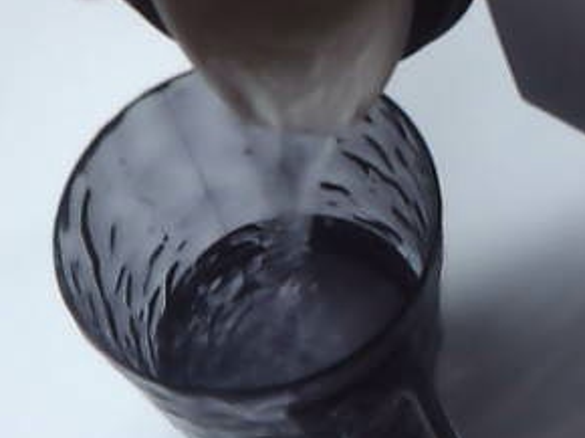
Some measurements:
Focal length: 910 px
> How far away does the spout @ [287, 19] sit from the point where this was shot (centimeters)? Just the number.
13.6
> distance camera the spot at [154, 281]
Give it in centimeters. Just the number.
23.3
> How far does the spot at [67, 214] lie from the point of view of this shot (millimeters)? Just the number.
186
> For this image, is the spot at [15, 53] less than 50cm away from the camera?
yes
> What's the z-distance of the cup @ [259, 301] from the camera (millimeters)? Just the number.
258
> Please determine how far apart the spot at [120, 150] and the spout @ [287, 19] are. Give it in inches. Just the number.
2.9
